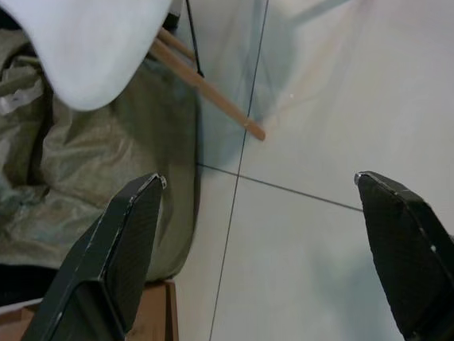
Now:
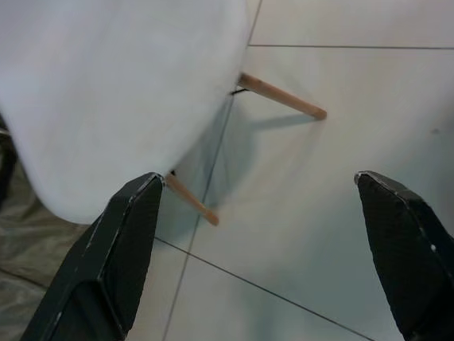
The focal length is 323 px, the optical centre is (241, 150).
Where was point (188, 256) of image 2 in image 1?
[237, 178]
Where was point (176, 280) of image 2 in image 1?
[228, 202]
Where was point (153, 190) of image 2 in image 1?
on the gripper
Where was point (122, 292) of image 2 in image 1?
on the gripper
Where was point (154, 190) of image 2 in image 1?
on the gripper
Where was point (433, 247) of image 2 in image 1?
on the gripper
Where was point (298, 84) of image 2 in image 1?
out of view
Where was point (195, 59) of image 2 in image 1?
out of view
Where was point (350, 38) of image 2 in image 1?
out of view
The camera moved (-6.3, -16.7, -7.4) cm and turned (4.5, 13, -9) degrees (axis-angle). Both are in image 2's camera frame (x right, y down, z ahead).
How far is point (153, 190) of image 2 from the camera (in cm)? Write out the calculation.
Same point in image 1: it moves with the camera, so can't triangulate
Depth by eye ≈ 9.8 cm
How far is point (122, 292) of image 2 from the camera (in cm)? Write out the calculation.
Same point in image 1: it moves with the camera, so can't triangulate
Depth by eye ≈ 7.5 cm
